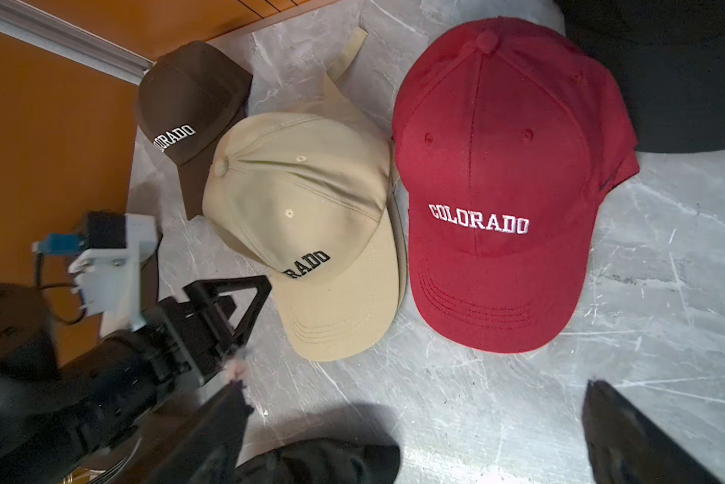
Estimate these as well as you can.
Prompt: To get the beige cap @ [297, 192] sharp after focusing on the brown cap @ [195, 86], would the focus have to move closer in?
Response: yes

Prompt: If the brown cap @ [195, 86] started tipping sideways toward the red cap @ [515, 137], which side of the brown cap @ [195, 86], right or left as the camera sees it, would need a brace?
Response: right

Prompt: Which way does the brown cap @ [195, 86] slide in the picture if it's pulled toward the red cap @ [515, 137], right or left?
Response: right

Prompt: When painting this scene from back to front, would the red cap @ [515, 137] be painted after the brown cap @ [195, 86]?
Response: yes

